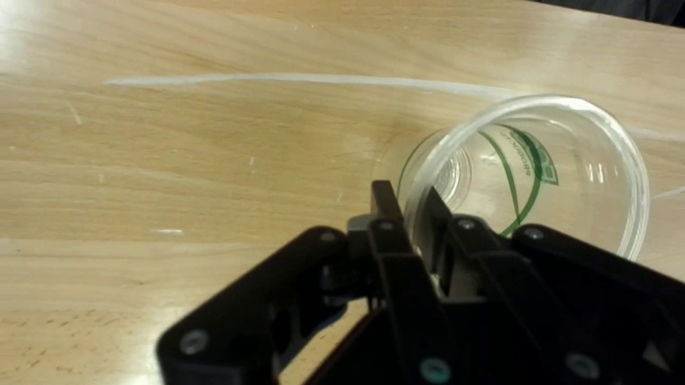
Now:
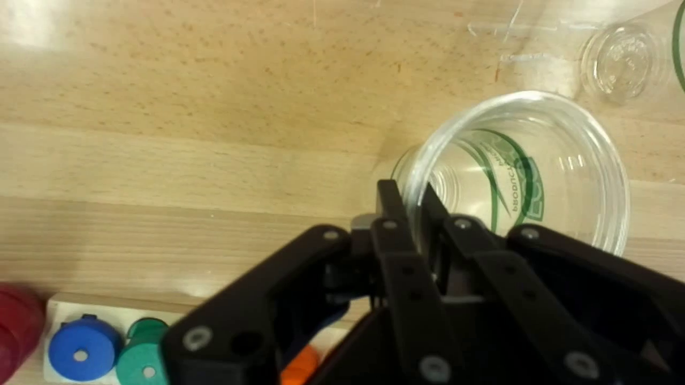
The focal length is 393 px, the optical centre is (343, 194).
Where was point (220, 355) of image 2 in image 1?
on the gripper
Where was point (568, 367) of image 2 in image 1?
on the gripper
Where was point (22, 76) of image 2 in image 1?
out of view
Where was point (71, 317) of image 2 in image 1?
out of view
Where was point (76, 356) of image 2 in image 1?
out of view
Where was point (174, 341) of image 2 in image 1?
on the gripper
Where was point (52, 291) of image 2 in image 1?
out of view
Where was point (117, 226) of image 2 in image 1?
out of view
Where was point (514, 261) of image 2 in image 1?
on the gripper
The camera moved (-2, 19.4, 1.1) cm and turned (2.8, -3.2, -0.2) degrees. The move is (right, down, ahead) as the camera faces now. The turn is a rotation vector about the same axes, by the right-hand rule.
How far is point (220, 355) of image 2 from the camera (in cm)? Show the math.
In image 1: it moves with the camera, so can't triangulate
Estimated depth ≈ 7.4 cm
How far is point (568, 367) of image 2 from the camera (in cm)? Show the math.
In image 1: it moves with the camera, so can't triangulate
Estimated depth ≈ 6.6 cm
